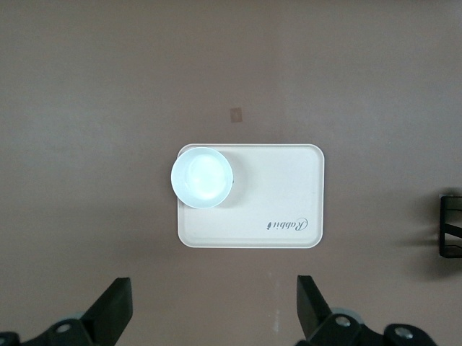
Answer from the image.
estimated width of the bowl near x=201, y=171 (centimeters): 11.9
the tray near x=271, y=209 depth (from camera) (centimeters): 59.3
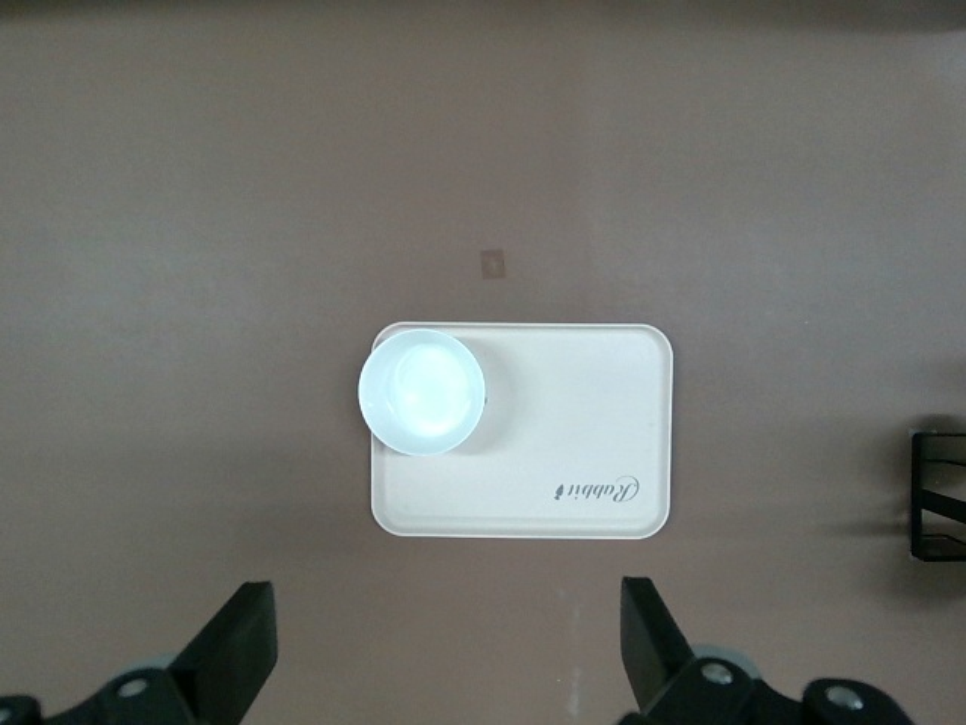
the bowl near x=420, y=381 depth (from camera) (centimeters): 58.5
